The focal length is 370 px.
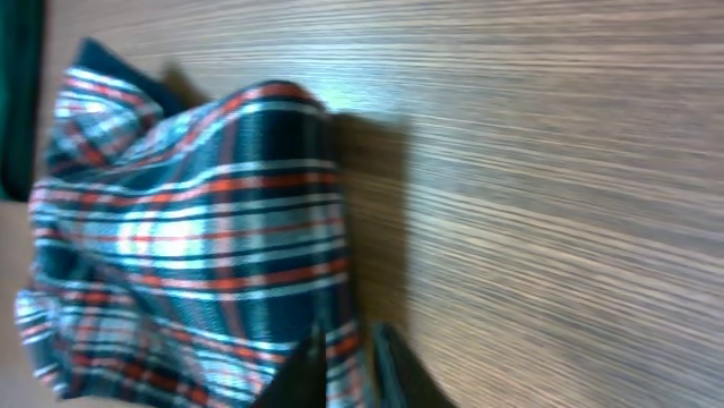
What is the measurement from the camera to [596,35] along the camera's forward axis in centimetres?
13.4

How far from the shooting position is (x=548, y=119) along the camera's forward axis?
143 millimetres

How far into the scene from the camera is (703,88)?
0.391 feet

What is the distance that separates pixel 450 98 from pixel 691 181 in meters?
0.091

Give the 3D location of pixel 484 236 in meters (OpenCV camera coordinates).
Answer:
(0.053, 0.014, 0.155)

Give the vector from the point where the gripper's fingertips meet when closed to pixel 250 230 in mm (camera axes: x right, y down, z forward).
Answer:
(-45, -23, 58)

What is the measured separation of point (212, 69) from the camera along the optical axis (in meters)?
0.251

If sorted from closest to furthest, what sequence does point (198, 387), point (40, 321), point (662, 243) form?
point (662, 243) → point (198, 387) → point (40, 321)

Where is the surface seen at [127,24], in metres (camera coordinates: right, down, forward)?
(-0.198, -0.152, 0.311)

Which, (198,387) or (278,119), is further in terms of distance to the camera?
(198,387)

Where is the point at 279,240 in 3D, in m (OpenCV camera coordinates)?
(-0.033, 0.016, 0.154)

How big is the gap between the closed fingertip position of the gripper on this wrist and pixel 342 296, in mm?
71

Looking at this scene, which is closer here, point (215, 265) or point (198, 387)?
point (215, 265)

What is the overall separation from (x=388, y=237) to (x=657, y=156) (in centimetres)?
10.8

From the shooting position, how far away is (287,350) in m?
0.155

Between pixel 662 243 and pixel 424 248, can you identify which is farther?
pixel 424 248

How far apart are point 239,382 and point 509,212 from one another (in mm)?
147

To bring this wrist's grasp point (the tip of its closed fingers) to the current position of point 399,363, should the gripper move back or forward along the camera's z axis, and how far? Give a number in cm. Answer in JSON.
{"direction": "back", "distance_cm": 2.7}

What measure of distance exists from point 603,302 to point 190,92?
0.273 metres

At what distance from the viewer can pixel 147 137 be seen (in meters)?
0.225

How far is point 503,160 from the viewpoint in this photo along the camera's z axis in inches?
5.94

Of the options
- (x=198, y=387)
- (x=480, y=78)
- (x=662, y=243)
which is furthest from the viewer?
(x=198, y=387)

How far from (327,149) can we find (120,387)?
19.1 centimetres

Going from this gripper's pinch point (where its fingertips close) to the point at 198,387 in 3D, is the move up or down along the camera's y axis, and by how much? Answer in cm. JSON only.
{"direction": "down", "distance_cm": 6.9}

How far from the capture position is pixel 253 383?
0.558ft

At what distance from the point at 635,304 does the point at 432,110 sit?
0.108m

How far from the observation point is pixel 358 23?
7.45 inches
